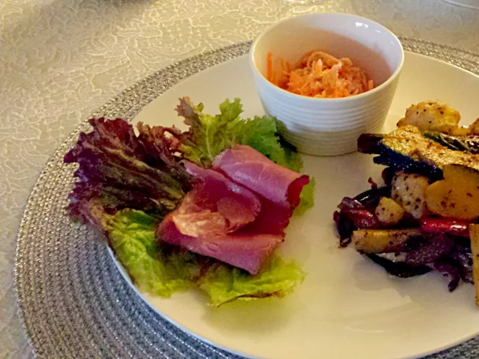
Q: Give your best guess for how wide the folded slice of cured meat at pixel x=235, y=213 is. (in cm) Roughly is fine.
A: about 8 centimetres
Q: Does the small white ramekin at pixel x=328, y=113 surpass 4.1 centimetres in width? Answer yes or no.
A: yes
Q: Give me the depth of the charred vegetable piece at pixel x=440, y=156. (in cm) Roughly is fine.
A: about 40 centimetres
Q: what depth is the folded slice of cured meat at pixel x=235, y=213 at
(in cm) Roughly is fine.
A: about 40 centimetres
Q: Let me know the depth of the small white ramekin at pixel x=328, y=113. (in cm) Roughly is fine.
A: about 43 centimetres
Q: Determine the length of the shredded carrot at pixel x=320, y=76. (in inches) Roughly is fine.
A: about 3 inches
